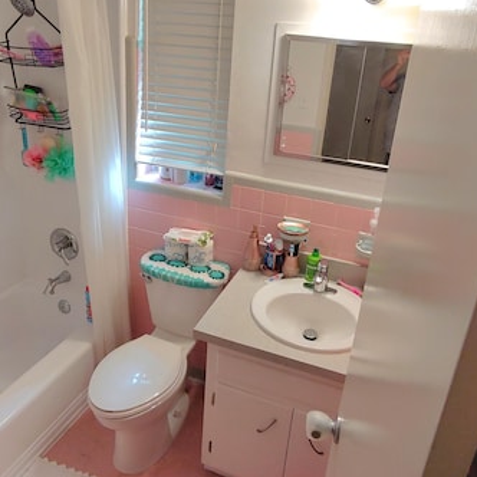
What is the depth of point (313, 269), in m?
1.657
